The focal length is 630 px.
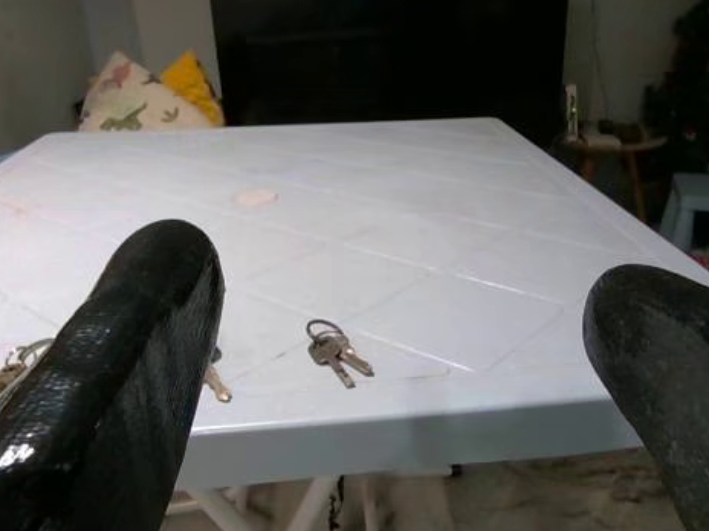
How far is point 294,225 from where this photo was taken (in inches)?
25.55

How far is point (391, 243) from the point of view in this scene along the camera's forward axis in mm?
591

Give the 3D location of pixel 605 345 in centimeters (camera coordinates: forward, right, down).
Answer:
(9.6, 3.9, 1.3)

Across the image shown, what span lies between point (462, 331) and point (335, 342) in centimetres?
9.1

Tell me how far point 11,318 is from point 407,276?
0.319 meters

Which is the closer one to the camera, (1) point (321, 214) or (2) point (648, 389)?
(2) point (648, 389)

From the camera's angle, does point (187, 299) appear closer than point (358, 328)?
Yes

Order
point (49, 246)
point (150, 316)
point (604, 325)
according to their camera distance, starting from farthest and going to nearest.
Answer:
point (49, 246) > point (604, 325) > point (150, 316)

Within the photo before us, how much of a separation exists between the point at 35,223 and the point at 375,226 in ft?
1.233

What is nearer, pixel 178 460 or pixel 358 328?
pixel 178 460

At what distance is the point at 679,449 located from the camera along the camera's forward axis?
7.9cm

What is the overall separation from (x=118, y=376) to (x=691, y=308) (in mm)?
67

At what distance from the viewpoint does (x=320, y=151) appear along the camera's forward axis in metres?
0.900

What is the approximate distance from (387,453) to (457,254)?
24.0 cm

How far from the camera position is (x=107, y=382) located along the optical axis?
64 millimetres

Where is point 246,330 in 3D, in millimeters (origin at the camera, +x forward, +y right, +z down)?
(463, -79, 47)

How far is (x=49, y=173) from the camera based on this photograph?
34.25 inches

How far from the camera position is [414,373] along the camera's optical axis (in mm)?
406

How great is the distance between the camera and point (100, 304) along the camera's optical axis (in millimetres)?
74

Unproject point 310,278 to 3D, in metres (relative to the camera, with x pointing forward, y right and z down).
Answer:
(0.532, -0.037, 0.011)

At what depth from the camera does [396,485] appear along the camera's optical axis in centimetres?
117.7

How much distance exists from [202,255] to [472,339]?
36.4 cm

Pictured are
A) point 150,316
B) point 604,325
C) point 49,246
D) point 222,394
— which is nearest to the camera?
point 150,316
